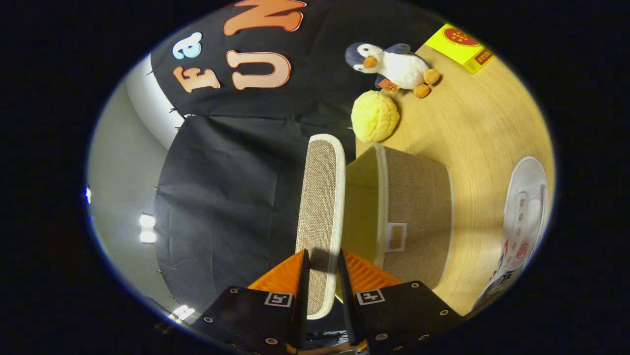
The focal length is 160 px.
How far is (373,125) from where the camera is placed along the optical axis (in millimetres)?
388

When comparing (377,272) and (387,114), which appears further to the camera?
(387,114)

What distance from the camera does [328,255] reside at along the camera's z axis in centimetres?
13.1

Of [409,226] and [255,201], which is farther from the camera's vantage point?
[255,201]

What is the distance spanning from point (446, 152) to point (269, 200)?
2.893 ft

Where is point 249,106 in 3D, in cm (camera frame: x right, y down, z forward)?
(-45.7, -57.7, 86.1)

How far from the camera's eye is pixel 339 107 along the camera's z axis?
32.50 inches

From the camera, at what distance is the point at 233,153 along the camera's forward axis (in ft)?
3.102

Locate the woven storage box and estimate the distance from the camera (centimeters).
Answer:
(416, 212), 17.9 centimeters

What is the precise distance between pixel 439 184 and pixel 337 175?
0.190m

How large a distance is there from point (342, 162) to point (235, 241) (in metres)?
0.932

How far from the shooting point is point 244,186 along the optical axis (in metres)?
0.907

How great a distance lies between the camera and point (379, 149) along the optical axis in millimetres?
195

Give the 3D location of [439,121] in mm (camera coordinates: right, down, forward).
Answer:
(264, -158, 257)

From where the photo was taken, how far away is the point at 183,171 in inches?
33.17

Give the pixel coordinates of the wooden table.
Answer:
(472, 133)

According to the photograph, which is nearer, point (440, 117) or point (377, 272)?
point (377, 272)

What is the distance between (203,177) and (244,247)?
22.89 inches

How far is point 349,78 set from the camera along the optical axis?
570 millimetres
